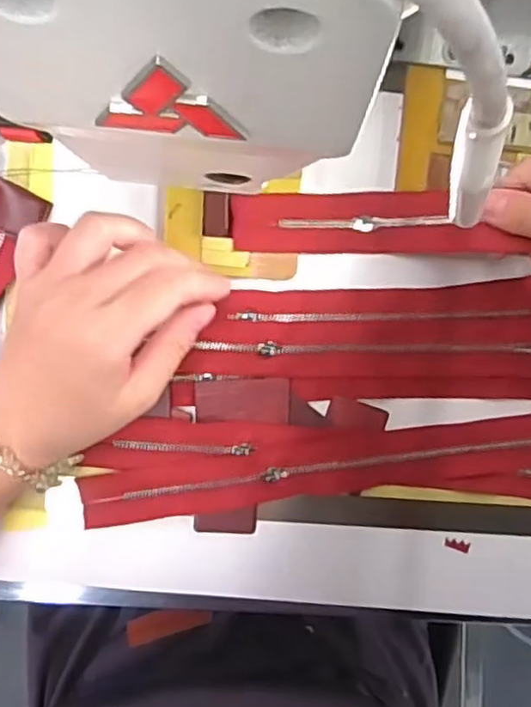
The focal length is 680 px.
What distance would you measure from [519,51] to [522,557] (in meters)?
0.284

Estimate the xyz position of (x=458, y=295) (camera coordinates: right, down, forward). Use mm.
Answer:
(108, -32, 386)

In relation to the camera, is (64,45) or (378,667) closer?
(64,45)

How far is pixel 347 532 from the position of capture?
38.6 cm

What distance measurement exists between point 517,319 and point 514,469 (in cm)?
8.7

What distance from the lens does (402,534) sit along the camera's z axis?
39.0cm

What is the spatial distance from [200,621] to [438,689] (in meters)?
0.234

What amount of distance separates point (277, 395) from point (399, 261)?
10.0 cm

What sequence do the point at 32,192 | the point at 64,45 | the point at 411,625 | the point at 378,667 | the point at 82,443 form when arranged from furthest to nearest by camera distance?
1. the point at 411,625
2. the point at 378,667
3. the point at 32,192
4. the point at 82,443
5. the point at 64,45

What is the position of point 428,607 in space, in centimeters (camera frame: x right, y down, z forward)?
(9.8, 15.3, 39.6)

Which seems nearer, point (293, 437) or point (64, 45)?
point (64, 45)

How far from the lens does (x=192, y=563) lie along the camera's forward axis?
39.2 cm

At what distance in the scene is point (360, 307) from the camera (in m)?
0.379

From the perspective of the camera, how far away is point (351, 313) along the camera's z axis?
1.244 feet

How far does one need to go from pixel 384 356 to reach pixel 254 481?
0.331ft

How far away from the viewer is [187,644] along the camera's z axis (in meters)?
0.453

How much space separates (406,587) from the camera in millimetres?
391

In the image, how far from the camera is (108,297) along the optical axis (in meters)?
0.285

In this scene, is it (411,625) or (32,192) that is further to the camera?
(411,625)

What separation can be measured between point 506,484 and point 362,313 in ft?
0.440

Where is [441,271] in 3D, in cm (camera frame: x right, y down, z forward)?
(9.7, -4.4, 38.3)

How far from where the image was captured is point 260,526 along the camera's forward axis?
1.288 ft

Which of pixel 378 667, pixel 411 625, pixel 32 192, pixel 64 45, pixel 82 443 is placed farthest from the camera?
pixel 411 625
